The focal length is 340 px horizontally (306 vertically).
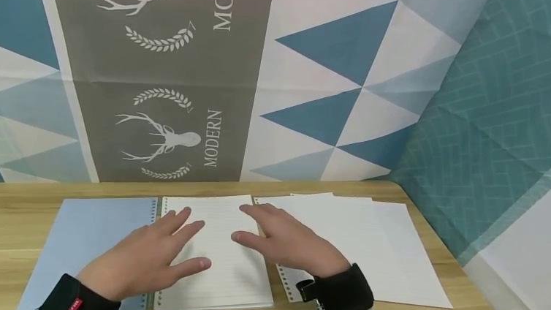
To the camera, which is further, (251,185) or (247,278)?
(251,185)

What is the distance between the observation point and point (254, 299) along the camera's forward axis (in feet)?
1.673

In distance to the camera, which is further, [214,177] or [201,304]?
[214,177]

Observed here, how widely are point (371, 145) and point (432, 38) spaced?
0.239m

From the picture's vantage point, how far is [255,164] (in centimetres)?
71.6

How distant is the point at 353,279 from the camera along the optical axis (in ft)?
1.333

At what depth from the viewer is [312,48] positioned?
1.826 ft

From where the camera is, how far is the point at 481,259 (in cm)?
60.9

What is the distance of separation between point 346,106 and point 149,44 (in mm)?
361

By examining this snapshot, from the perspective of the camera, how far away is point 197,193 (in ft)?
2.258

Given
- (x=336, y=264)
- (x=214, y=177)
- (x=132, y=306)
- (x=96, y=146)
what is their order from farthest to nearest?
(x=214, y=177)
(x=96, y=146)
(x=132, y=306)
(x=336, y=264)

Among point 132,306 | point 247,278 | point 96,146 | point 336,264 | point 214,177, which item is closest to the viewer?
point 336,264

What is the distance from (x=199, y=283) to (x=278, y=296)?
0.412ft

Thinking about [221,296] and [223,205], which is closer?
[221,296]

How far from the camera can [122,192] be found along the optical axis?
0.655m

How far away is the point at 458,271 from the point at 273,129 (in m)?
0.429

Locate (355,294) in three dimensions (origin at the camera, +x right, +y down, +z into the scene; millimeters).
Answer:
(89, 174, 390)

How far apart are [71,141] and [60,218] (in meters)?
0.158

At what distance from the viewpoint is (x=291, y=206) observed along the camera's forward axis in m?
0.709

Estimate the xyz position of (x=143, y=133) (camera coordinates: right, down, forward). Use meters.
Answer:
(-0.244, -0.044, 0.605)

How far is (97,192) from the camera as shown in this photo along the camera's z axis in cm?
64.7

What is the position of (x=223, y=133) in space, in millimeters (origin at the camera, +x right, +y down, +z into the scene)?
(-99, -45, 641)

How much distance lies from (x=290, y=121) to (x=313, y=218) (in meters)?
0.220
